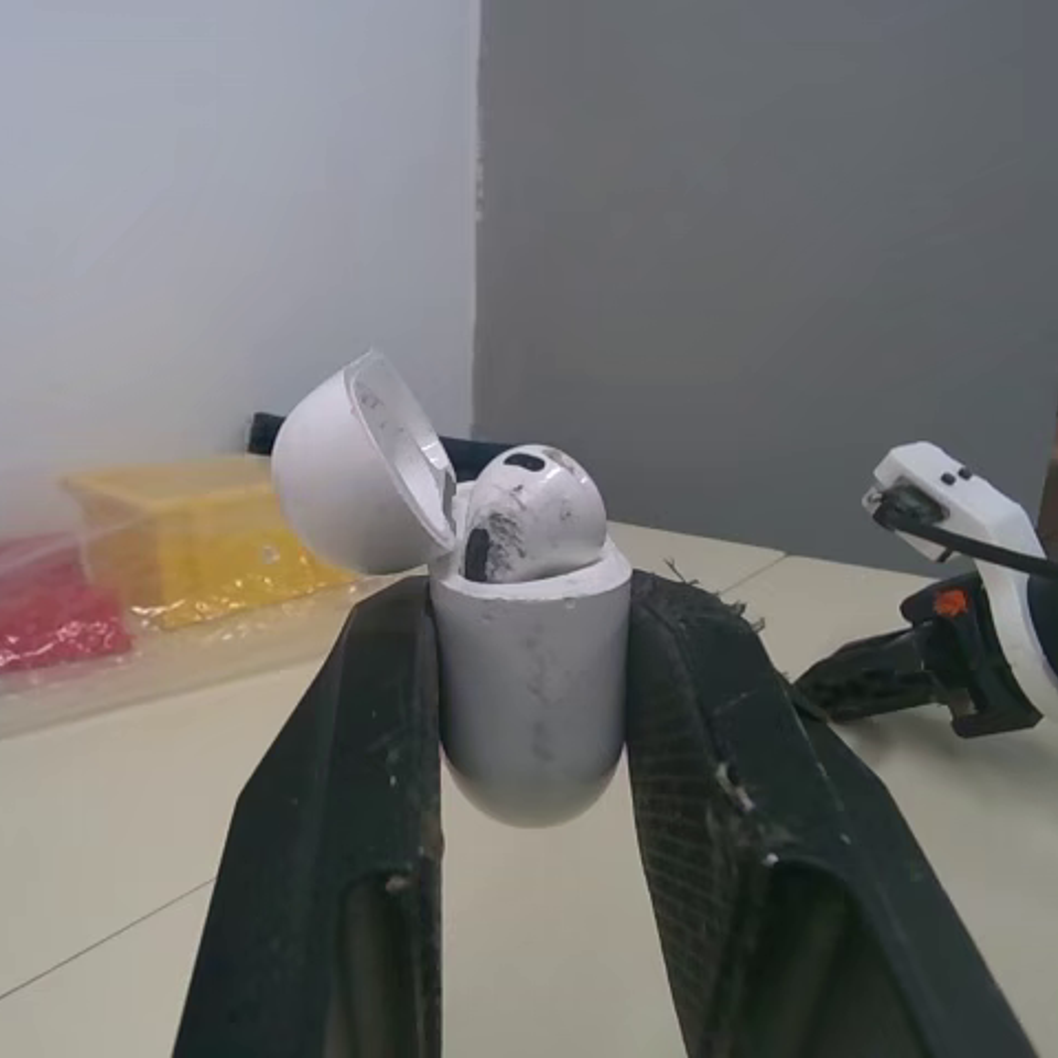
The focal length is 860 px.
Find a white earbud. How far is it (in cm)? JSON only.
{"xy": [536, 519], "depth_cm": 8.2}
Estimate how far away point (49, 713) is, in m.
0.375
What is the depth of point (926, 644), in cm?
33.4
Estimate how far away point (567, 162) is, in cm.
88.1
